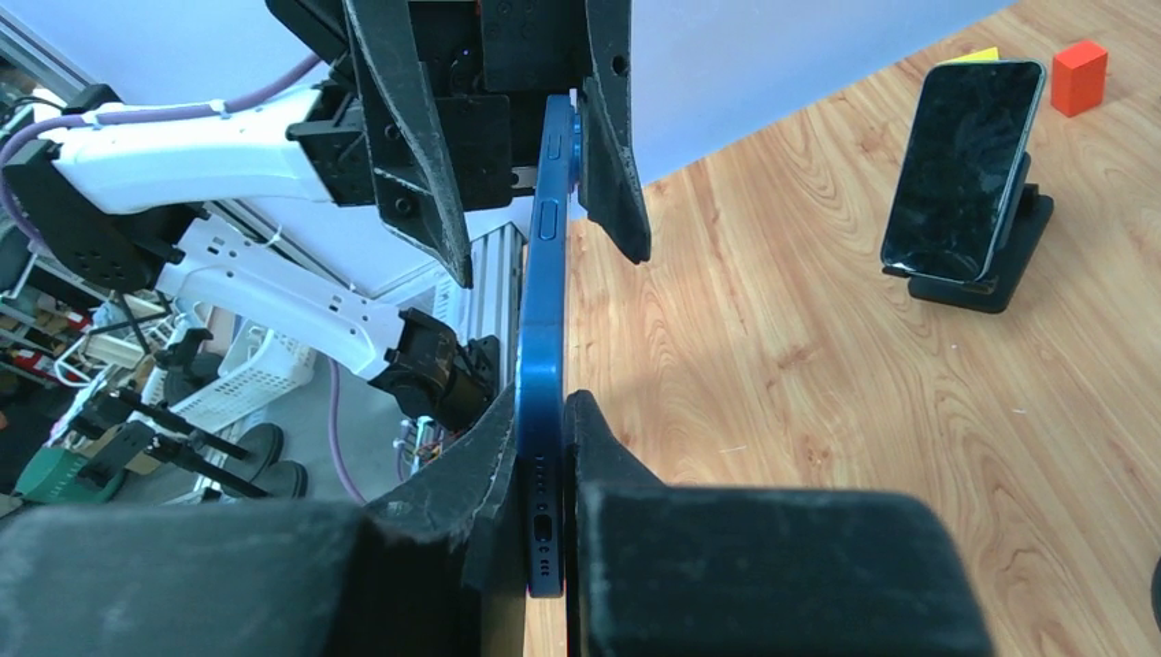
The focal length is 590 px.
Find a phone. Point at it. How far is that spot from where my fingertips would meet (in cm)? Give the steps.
Where the fingertips would meet: pixel (551, 396), depth ≈ 14.9 cm
Phone: pixel (957, 192), depth ≈ 40.6 cm
Ahead = object depth - fingertip depth = 40.6 - 14.9 = 25.7 cm
Right of the fingertips ≈ 27.3 cm
Down from the fingertips ≈ -11.1 cm
Straight-line distance = √(ahead² + right² + down²) = √(25.7² + 27.3² + (-11.1)²) = 39.1 cm
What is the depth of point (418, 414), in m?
0.60
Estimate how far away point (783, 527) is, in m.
0.03
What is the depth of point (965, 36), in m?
0.61
